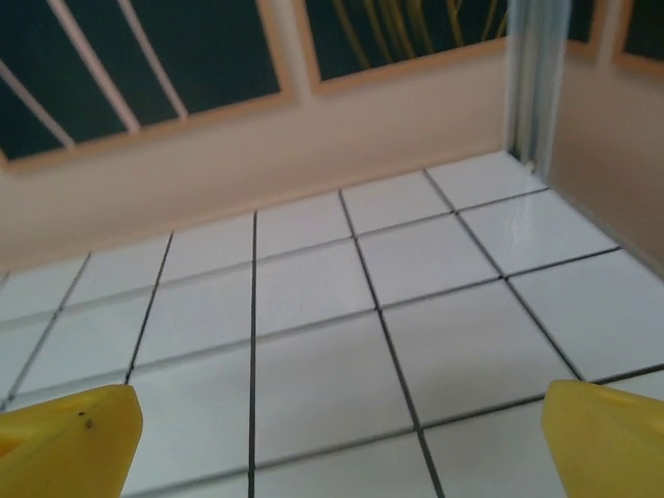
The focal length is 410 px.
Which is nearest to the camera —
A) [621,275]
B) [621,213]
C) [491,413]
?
[491,413]

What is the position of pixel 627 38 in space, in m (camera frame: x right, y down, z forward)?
(0.250, -0.182, 0.344)

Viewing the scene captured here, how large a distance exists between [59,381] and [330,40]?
397mm

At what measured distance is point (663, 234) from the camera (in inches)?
12.33

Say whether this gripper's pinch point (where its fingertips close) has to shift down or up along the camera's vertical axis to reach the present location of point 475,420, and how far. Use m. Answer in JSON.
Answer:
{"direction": "down", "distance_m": 0.061}

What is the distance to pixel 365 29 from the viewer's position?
0.417 meters

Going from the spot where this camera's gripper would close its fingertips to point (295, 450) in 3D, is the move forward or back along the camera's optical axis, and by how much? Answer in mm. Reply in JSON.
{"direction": "forward", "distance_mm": 147}

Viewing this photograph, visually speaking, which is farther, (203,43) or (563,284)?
(203,43)

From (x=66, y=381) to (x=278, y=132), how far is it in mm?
314

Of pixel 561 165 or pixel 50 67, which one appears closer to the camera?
pixel 50 67

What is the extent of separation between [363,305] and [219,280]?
0.146 meters

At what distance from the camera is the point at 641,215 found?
13.23 inches

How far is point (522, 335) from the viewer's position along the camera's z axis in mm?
272

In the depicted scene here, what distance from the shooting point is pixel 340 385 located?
270 millimetres

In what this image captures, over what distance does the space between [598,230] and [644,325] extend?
0.339 ft

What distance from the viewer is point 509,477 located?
206 millimetres

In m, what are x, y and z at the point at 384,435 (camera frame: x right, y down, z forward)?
(0.031, 0.106, 0.237)

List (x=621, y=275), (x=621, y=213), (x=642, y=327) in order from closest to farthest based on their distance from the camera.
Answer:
(x=642, y=327) → (x=621, y=275) → (x=621, y=213)

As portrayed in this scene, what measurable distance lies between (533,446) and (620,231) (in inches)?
9.33

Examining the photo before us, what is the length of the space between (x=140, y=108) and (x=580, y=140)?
45.5 centimetres

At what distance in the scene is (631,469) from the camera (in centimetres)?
6.7

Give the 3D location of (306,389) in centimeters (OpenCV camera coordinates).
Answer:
(-1.7, 9.1, 27.3)

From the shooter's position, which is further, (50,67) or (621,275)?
(50,67)

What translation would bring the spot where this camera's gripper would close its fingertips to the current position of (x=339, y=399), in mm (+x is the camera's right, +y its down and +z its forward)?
(3, 59, 168)

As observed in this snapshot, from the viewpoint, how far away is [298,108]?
1.476ft

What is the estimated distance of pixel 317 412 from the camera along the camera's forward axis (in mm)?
257

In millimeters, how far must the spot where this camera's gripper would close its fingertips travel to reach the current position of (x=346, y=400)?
177
